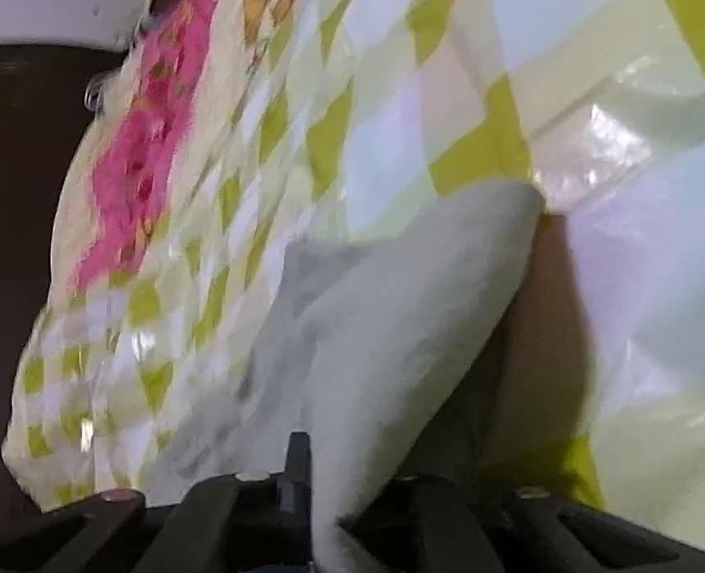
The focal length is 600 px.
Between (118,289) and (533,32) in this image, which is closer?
(533,32)

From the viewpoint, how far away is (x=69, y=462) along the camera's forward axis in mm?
835

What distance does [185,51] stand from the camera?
1147mm

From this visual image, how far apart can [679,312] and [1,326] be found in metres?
1.255

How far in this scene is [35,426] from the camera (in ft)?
2.865

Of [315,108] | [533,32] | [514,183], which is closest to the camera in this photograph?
[514,183]

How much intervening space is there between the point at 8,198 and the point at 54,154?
0.514 feet

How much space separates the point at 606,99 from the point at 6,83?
1648 mm

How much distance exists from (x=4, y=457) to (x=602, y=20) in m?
1.083

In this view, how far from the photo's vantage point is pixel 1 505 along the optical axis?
3.098 feet

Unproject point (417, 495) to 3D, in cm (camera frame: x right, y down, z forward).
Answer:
(1.1, 3.3, 9.4)

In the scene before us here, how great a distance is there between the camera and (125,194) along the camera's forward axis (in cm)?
100.5

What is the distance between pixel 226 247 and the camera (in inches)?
19.21

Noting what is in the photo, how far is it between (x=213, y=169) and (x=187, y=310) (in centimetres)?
15.3

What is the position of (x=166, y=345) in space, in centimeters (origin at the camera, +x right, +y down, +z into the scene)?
(-20.6, 6.6, 65.5)

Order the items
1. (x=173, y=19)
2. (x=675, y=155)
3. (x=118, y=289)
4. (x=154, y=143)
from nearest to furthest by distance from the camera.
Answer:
(x=675, y=155)
(x=118, y=289)
(x=154, y=143)
(x=173, y=19)

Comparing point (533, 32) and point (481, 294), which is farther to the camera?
point (533, 32)

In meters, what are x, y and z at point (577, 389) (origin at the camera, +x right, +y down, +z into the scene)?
(0.051, 0.023, 0.130)

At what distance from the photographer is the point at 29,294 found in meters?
1.135

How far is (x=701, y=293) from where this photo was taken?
0.346 ft

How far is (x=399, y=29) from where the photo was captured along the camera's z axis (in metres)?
0.254

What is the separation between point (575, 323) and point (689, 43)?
0.070 meters
